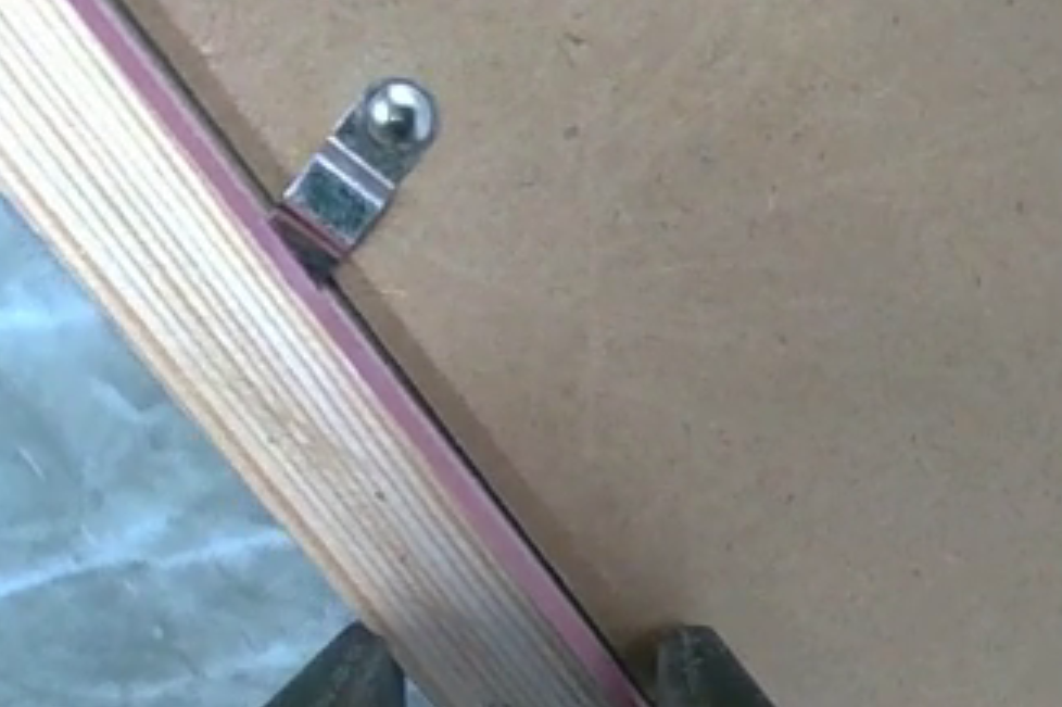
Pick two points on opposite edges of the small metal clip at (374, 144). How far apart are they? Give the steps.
Real span ≈ 1.9 cm
Edges: (301, 247), (417, 85)
Span in the image = √((417 − 301)² + (247 − 85)²) = 199 px
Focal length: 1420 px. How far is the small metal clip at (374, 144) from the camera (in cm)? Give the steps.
Distance from the camera = focal length × real span ÷ span in the image = 1420 × 1.9 ÷ 199 = 13.6 cm
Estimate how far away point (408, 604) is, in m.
0.15
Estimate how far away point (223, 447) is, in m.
0.14
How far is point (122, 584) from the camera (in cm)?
15.6
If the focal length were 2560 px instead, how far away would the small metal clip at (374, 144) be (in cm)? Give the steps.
Distance from the camera = focal length × real span ÷ span in the image = 2560 × 1.9 ÷ 199 = 24.4 cm
